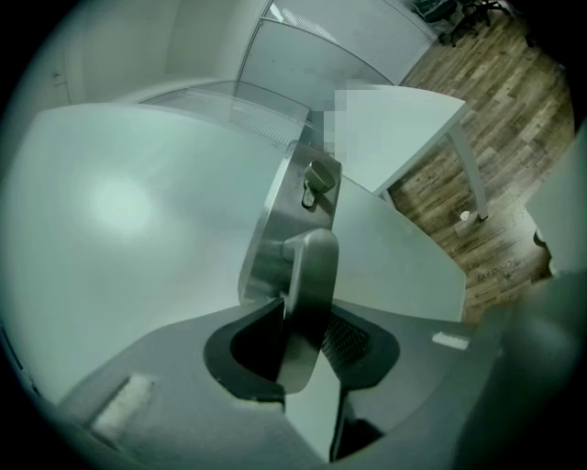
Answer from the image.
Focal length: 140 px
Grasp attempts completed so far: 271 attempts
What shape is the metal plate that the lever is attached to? The plate is a long, narrow rectangle.
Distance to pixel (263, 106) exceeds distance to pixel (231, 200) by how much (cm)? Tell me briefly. 56.6 centimeters behind.
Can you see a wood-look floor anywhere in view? Yes, there is a brown wood-look floor on the right.
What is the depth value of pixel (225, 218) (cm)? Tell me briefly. It's roughly 36.3 centimeters from the lens.
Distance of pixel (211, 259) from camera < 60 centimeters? yes
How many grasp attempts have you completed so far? I have completed 271 attempts so far.
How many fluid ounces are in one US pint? 16 fluid ounces
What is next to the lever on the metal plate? A small metal turn knob
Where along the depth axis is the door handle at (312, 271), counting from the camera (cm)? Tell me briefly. 9.1 centimeters, roughly.
